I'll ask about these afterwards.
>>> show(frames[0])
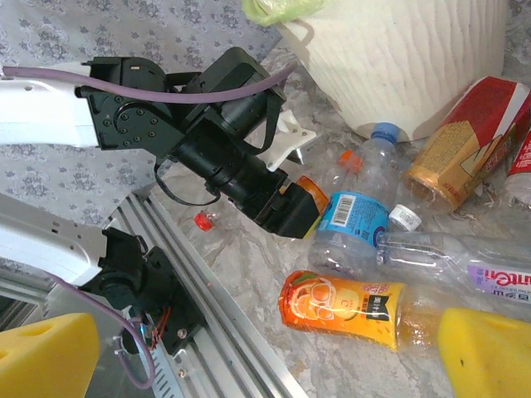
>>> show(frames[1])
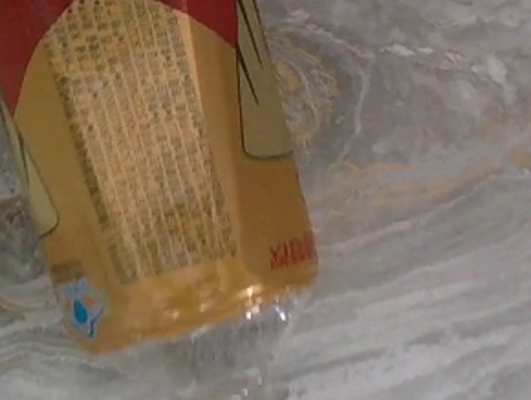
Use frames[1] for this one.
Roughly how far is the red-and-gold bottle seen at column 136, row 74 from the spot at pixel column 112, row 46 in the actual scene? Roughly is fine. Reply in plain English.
approx 8 millimeters
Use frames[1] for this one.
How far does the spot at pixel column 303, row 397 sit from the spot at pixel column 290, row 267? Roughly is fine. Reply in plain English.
approx 68 millimeters
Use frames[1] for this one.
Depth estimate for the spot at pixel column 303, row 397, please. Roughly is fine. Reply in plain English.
220 millimeters, roughly.
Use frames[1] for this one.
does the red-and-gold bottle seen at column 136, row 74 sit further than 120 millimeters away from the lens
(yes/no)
Yes.
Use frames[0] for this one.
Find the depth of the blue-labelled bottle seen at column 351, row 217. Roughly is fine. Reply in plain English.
Around 364 millimeters.
